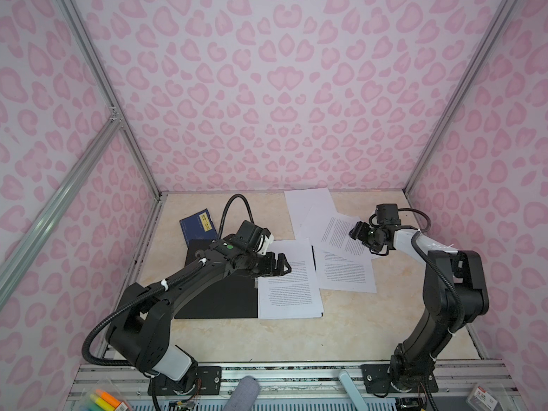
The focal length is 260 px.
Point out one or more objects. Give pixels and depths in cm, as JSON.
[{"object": "grey foam roller handle", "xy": [245, 395], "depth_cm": 69.8}]
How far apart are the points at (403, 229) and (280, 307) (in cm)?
46.0
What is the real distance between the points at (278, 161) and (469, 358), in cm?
94.2
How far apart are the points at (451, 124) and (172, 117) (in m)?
1.03
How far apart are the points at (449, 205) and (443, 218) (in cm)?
6.0
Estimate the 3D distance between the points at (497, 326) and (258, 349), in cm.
72.9
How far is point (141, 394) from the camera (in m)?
0.73
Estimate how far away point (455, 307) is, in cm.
49.6
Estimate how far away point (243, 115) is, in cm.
98.7
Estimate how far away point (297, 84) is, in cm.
90.5
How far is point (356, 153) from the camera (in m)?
1.12
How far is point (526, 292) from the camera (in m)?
0.72
